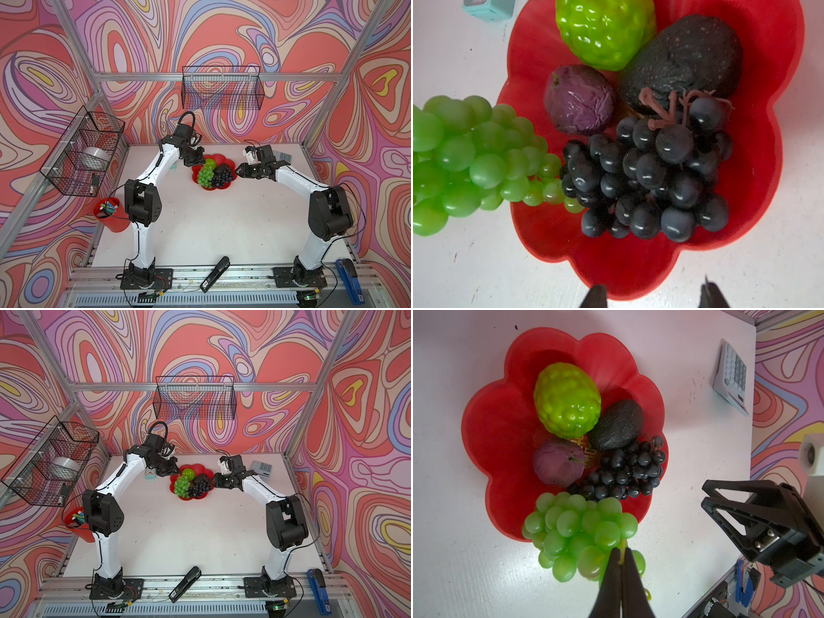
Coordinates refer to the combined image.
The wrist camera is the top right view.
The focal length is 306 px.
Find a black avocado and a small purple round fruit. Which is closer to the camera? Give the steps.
Black avocado: pixel (682, 57), depth ≈ 19.0 cm
Small purple round fruit: pixel (580, 100), depth ≈ 23.4 cm
Depths: 19.0 < 23.4
Answer: black avocado
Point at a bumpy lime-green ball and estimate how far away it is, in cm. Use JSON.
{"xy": [606, 12], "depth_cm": 21.3}
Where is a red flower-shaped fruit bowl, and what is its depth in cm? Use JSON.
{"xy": [766, 44], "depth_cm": 18.3}
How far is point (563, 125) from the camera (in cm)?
24.2
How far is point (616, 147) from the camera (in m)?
0.200
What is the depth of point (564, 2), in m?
0.224
